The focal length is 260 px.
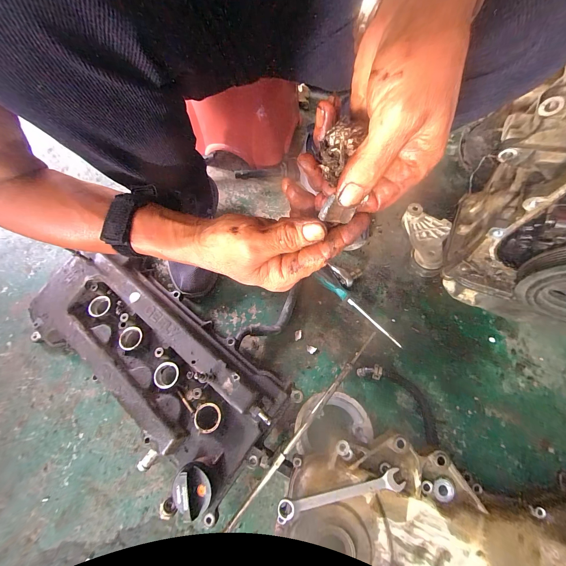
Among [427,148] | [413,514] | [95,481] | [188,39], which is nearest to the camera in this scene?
[427,148]

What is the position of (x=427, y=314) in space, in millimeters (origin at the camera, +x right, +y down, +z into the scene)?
(280, 61, 493)

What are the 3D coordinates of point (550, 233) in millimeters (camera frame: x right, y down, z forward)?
(288, -53, 275)

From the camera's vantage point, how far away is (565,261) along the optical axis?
27.2cm

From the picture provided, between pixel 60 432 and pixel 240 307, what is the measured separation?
0.35 m

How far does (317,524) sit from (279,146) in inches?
26.29

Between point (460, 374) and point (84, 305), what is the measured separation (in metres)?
0.66

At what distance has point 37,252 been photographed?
1.756 feet

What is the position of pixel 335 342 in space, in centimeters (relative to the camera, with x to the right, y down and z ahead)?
(9.7, 11.1, 47.3)

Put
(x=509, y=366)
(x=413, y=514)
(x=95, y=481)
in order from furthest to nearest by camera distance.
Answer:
(x=509, y=366) → (x=95, y=481) → (x=413, y=514)

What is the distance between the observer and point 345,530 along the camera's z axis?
318 millimetres

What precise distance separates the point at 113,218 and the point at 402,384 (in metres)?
0.48

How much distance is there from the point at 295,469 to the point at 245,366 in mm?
155

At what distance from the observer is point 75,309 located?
41.4 cm

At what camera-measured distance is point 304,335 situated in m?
0.48

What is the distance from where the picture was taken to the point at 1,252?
1.763ft

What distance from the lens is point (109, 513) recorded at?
14.64 inches

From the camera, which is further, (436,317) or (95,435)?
(436,317)

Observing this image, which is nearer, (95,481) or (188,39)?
(188,39)

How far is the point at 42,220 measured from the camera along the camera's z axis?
0.23 m

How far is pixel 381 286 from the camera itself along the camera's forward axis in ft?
1.68

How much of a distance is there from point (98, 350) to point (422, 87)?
47.9cm

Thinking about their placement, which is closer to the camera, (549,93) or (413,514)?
(549,93)
